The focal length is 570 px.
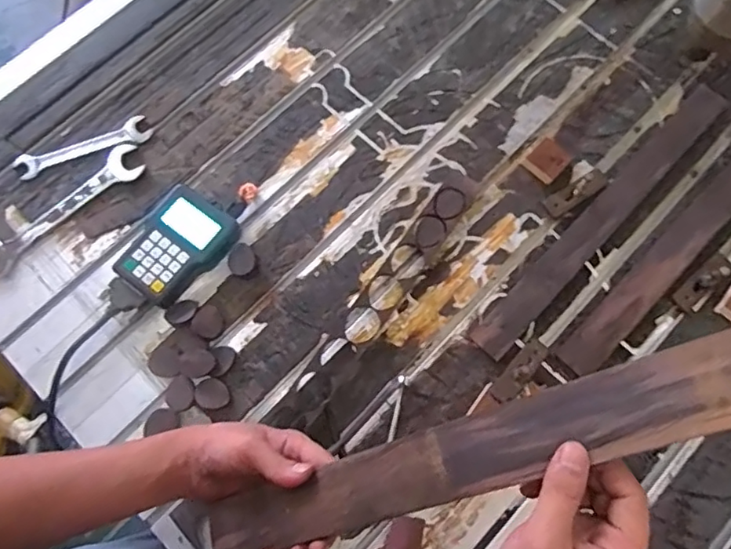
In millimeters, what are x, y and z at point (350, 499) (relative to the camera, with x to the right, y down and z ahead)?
(-10, 161, 409)

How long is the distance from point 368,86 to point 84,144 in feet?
1.38

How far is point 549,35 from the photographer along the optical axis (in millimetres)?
881

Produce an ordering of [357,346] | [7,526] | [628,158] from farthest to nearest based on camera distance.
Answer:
[628,158] → [357,346] → [7,526]

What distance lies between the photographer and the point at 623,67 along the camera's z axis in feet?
2.84

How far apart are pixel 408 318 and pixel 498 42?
1.494 ft

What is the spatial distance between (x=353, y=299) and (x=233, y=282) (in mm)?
162

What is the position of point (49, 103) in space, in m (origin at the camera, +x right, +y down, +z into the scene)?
(-0.471, -0.255, 0.852)

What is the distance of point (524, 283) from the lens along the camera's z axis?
0.76 meters

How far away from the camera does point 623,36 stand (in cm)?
88.7

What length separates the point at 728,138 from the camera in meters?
0.83

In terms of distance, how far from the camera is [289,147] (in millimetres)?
828

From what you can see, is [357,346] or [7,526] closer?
[7,526]

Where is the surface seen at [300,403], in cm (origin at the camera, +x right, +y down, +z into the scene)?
(-8.1, 16.1, 71.4)

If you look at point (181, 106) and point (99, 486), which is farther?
point (181, 106)

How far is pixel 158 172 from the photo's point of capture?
813 mm

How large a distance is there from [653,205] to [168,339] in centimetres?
68.4

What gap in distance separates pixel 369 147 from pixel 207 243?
265 mm

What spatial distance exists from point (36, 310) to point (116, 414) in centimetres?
18.4

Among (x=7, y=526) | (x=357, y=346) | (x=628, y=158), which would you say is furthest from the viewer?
(x=628, y=158)

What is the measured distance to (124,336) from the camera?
0.75 m

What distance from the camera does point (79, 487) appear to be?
44.8 centimetres

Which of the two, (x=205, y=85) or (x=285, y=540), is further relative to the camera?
(x=205, y=85)
